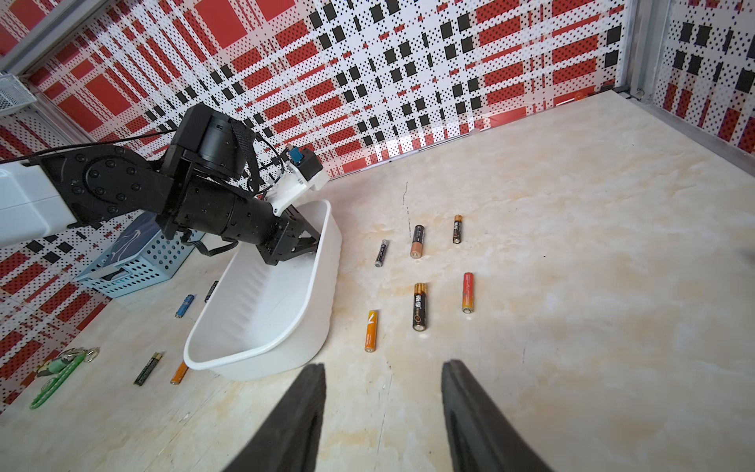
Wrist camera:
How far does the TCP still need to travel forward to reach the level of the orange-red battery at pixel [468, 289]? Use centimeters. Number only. 16.2
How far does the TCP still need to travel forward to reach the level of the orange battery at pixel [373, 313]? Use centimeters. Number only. 16.9
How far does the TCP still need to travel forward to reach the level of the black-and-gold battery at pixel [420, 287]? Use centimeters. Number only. 18.0
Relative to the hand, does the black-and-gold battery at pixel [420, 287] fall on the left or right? right
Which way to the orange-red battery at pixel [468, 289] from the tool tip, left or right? right
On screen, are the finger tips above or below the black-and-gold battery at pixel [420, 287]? below
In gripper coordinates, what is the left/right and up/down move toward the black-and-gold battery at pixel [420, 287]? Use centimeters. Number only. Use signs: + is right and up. [4.5, -9.8]
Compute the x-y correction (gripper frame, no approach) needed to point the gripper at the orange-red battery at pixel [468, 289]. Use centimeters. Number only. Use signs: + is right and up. [9.1, -8.6]
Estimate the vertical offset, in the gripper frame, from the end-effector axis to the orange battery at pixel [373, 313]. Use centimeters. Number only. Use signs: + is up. -12.4
